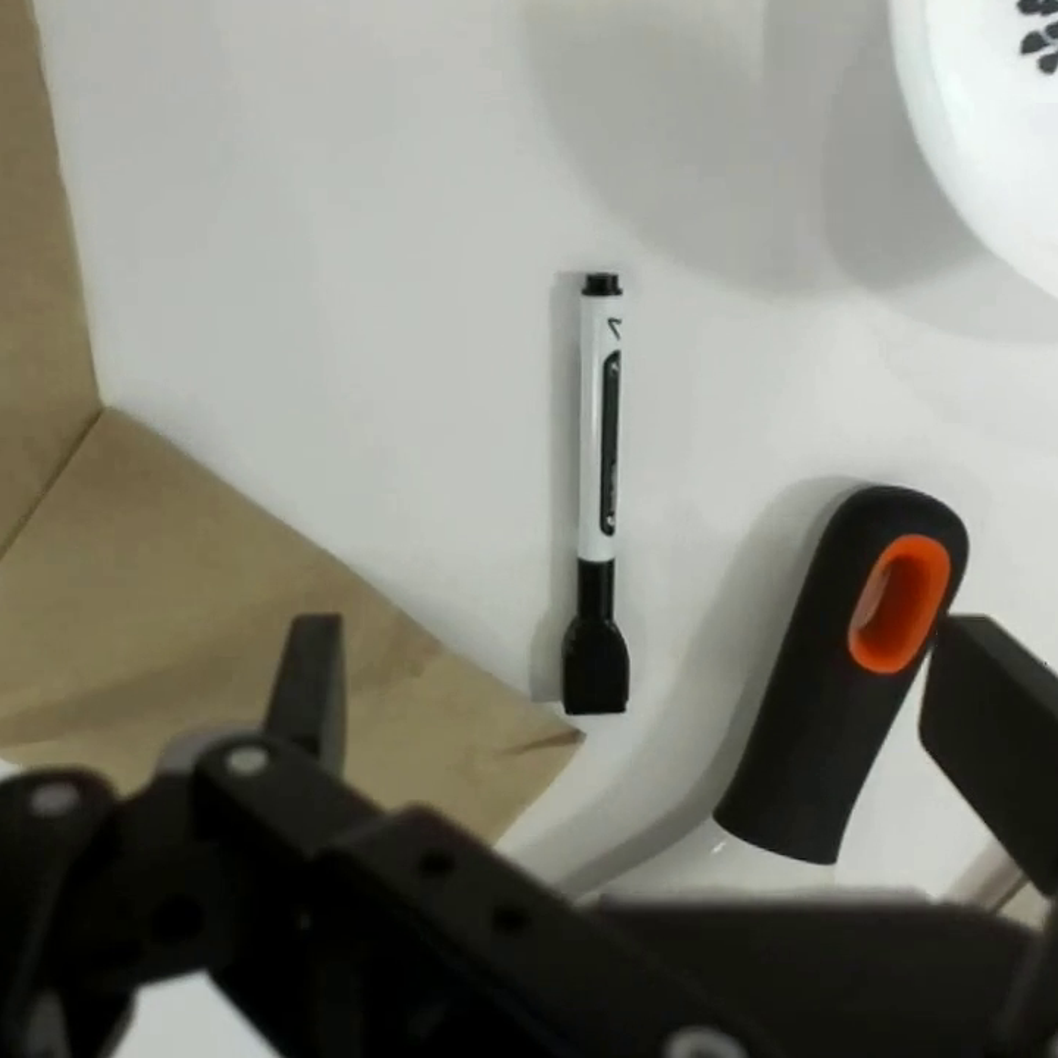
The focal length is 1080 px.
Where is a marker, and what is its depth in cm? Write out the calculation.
Position in the image: (592, 641)
Opposite edges: (595, 274), (595, 713)
Apparent size = 713 - 274 = 439 px
Physical size ~ 12.3 cm
Depth = focal length * physical size / apparent size = 1080 * 12.3 / 439 = 30.3 cm
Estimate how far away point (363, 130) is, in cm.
26.3
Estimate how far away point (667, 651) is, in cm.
31.3
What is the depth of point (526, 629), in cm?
30.8
